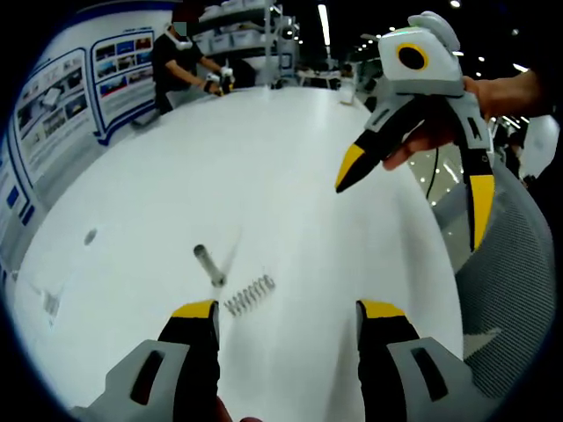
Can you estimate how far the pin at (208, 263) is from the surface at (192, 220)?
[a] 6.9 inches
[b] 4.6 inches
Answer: b
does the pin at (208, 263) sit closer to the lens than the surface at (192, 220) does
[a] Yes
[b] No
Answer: a
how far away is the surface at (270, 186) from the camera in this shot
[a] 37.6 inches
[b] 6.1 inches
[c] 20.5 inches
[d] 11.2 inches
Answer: d
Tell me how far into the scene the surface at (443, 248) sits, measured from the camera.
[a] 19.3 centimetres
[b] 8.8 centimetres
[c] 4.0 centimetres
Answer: a
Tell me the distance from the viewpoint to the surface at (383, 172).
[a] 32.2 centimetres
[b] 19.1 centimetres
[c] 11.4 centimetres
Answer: a
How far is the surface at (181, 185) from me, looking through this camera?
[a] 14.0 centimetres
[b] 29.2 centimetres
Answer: b
